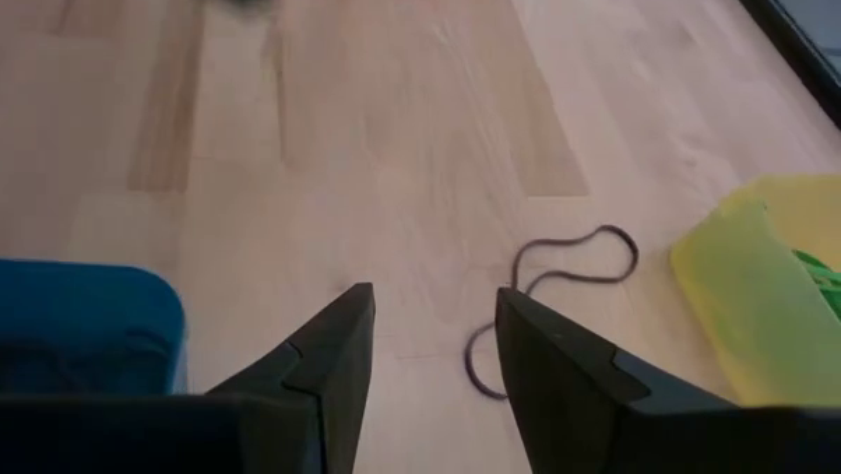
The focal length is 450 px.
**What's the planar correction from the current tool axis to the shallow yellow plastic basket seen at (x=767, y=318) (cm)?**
17.0 centimetres right, 6.4 centimetres down

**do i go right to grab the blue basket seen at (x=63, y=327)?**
no

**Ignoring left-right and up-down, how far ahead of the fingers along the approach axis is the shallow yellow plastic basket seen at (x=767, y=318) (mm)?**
94 millimetres

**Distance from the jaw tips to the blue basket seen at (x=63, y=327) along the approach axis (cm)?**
4.0 centimetres

